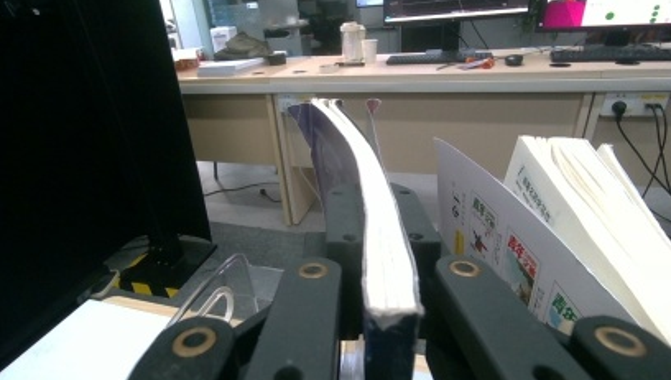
Looking at this photo, what's the depth of the surface at (553,204) (meters)? No need to be exact. Answer: Roughly 0.15 m.
For my depth test, please say which of the surface at (670,190) and the surface at (240,270) is the farther object. Answer: The surface at (670,190).
Verify: the surface at (403,300) has smaller depth from the camera than the surface at (645,264). Answer: Yes.
Range to the surface at (379,236) (meters)? No need to be exact. Answer: Roughly 0.08 m.
How far does the camera sit from the surface at (250,155) (meters)? No need to be exact. Answer: Roughly 1.71 m.
